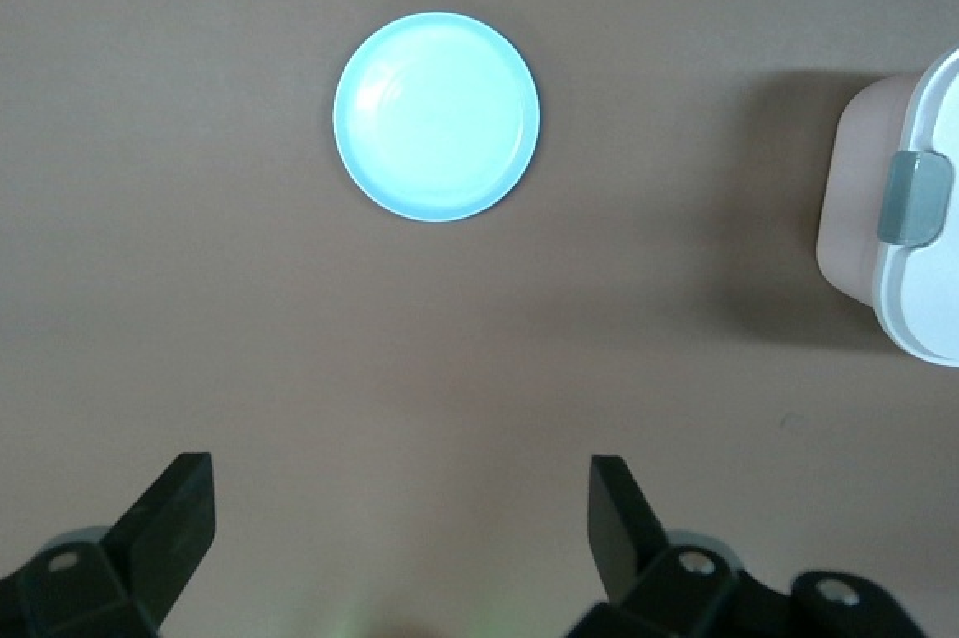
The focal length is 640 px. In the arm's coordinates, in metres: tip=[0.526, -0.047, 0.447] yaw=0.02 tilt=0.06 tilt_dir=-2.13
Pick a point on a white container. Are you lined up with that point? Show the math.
White container: pixel (890, 226)
Spot straight below the gripper: (447, 248)
Offset right in the image ≈ 0.316 m
Offset up in the image ≈ 0.034 m
Image right, in the arm's axes = (cos(yaw), sin(yaw)) = (cos(0.02), sin(0.02)) = (1.000, 0.020)
Image up, in the arm's axes = (-sin(yaw), cos(yaw)) = (-0.020, 1.000)
Move = offset right * image right + offset up * image up = 0.316 * (1.000, 0.020) + 0.034 * (-0.020, 1.000) = (0.315, 0.040) m
Goal = tip + move = (0.526, -0.047) + (0.315, 0.040) = (0.841, -0.007) m
Distance to move = sqrt(0.315^2 + 0.040^2) = 0.318 m
Lined up (within 0.02 m)? 0.318 >= 0.02, so no
